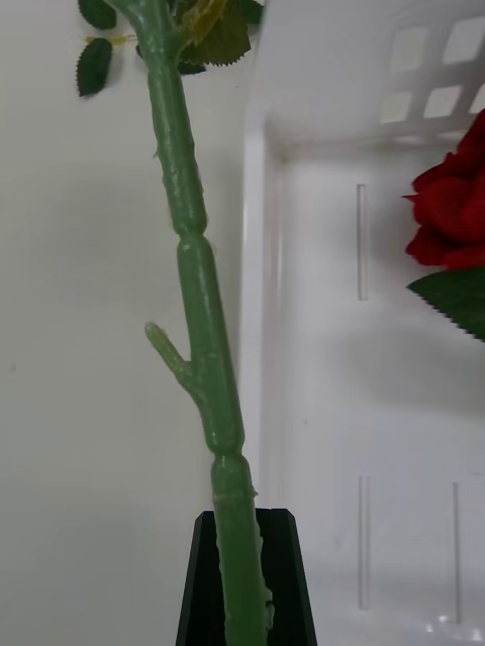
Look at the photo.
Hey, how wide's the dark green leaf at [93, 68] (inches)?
0.9 in or so.

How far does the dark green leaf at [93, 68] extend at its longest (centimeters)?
Approximately 4.3 cm.

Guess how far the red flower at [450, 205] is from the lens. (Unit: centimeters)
Around 19.4 cm.

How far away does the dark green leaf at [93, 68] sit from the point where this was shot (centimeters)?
Roughly 30.1 cm from the viewpoint.

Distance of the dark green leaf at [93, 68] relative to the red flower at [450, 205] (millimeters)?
~277 mm

